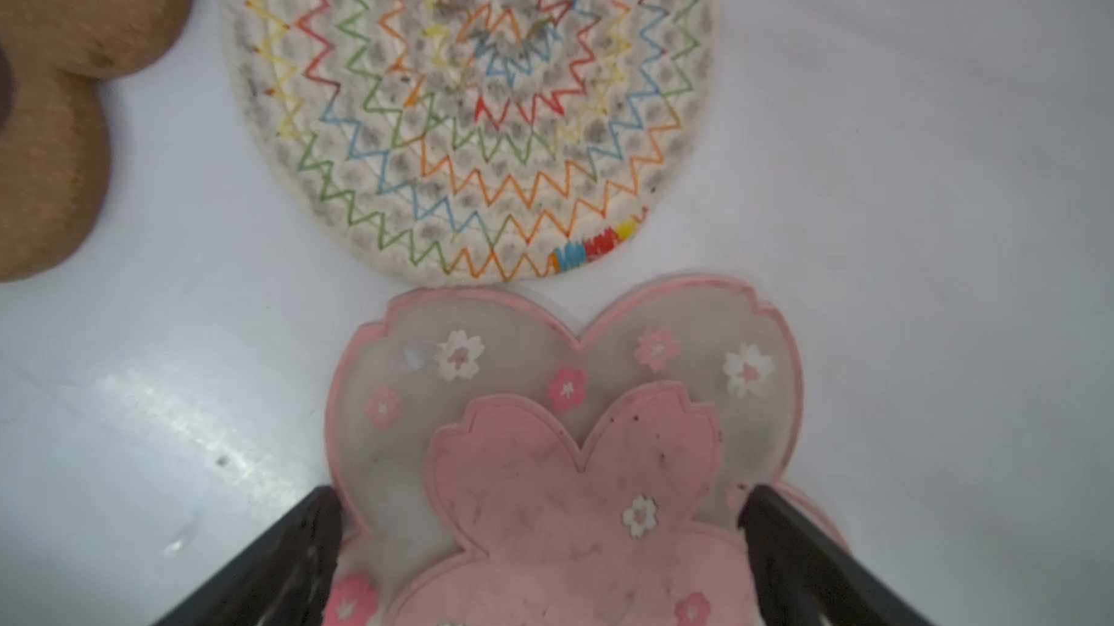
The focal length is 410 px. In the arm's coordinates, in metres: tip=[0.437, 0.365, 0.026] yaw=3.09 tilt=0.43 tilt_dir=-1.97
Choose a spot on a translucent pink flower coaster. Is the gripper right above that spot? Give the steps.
Translucent pink flower coaster: at (548, 462)
Going straight down, the gripper lands at: (528, 489)
Offset right in the picture ≈ 0.006 m
Offset up in the picture ≈ 0.006 m
Picture right, in the arm's axes = (cos(yaw), sin(yaw)) = (cos(3.09), sin(3.09)) = (-0.999, 0.052)
Picture up, in the arm's axes = (-sin(yaw), cos(yaw)) = (-0.052, -0.999)
Move = offset right · picture right + offset up · picture up = 0.006 · (-0.999, 0.052) + 0.006 · (-0.052, -0.999) = (-0.006, -0.006) m
New position = tip + move = (0.437, 0.365) + (-0.006, -0.006) = (0.431, 0.359) m
Distance to move = √((-0.006)² + (-0.006)²) = 0.008 m
Lined up (within 0.02 m)? 0.008 < 0.02, so yes
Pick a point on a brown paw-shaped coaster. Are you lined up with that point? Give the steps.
Brown paw-shaped coaster: at (80, 0)
Going straight down, the gripper lands at: (528, 489)
Offset right in the picture ≈ -0.086 m
Offset up in the picture ≈ 0.101 m
Picture right, in the arm's axes = (cos(yaw), sin(yaw)) = (cos(3.09), sin(3.09)) = (-0.999, 0.052)
Picture up, in the arm's axes = (-sin(yaw), cos(yaw)) = (-0.052, -0.999)
Move = offset right · picture right + offset up · picture up = -0.086 · (-0.999, 0.052) + 0.101 · (-0.052, -0.999) = (0.081, -0.105) m
New position = tip + move = (0.437, 0.365) + (0.081, -0.105) = (0.518, 0.260) m
Distance to move = √(0.081² + (-0.105)²) = 0.133 m
Lined up (within 0.02 m)? 0.133 ≥ 0.02, so no
